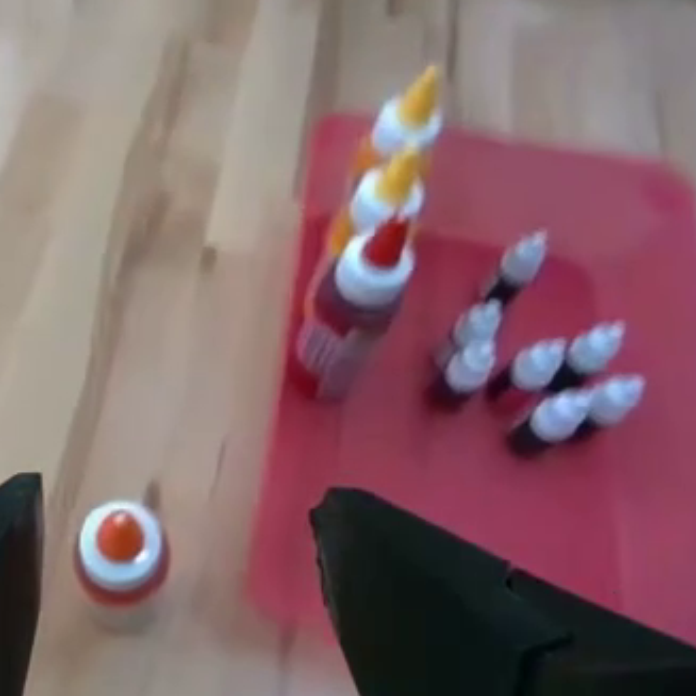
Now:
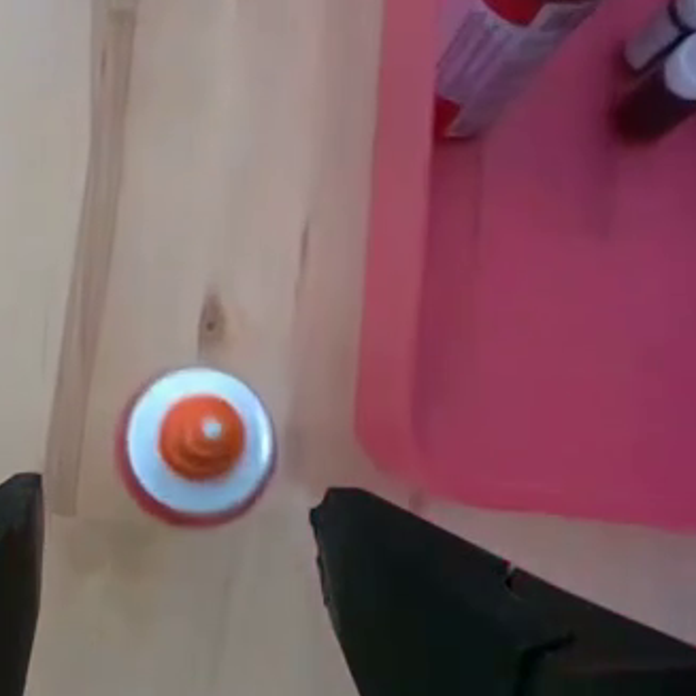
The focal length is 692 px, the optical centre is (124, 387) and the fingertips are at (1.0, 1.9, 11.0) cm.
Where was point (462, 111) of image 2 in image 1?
[321, 383]
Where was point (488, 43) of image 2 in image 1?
[327, 346]
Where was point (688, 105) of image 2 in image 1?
[460, 394]
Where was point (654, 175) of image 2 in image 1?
[453, 435]
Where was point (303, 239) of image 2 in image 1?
[221, 450]
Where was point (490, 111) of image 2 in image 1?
[342, 385]
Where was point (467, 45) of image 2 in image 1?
[316, 346]
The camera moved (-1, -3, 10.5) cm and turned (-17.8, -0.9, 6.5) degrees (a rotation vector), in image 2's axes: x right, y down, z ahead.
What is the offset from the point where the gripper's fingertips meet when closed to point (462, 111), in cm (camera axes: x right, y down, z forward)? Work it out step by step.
Same point in image 1: (321, 383)
Lens distortion: small
With the camera's turn undone = (321, 383) rotated by (17.8, 0.9, -6.5) degrees = (330, 135)
Parallax in x = 330 - 462 = -132 px
Pixels from centre = 330 - 124 = 206 px
Depth = (focal length * move right - pixels from centre * move ahead) / parallax = (692 * (-1) - 206 * 10.5) / (-132) = (-692 - 2163) / (-132) = -2855 / (-132) = 21.6 cm
Right of the camera ≈ 10.7 cm
Down from the camera ≈ -8.7 cm
From the fingertips = (right, down, depth) - fingertips = (10.7, -8.7, 21.6) - (1.0, 1.9, 11.0) = (9.7, -10.6, 10.6) cm
Between the fingers? no
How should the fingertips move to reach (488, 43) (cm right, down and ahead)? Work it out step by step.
Same point in image 1: (327, 346)
Lens distortion: small
With the camera's turn undone = (327, 346) rotated by (17.8, 0.9, -6.5) degrees = (336, 92)
Parallax in x = 336 - 488 = -152 px
Pixels from centre = 336 - 124 = 212 px
Depth = (focal length * move right - pixels from centre * move ahead) / parallax = (692 * (-1) - 212 * 10.5) / (-152) = (-692 - 2226) / (-152) = -2918 / (-152) = 19.2 cm
Right of the camera ≈ 10.2 cm
Down from the camera ≈ -9.7 cm
From the fingertips = (right, down, depth) - fingertips = (10.2, -9.7, 19.2) - (1.0, 1.9, 11.0) = (9.2, -11.6, 8.2) cm
Between the fingers? no
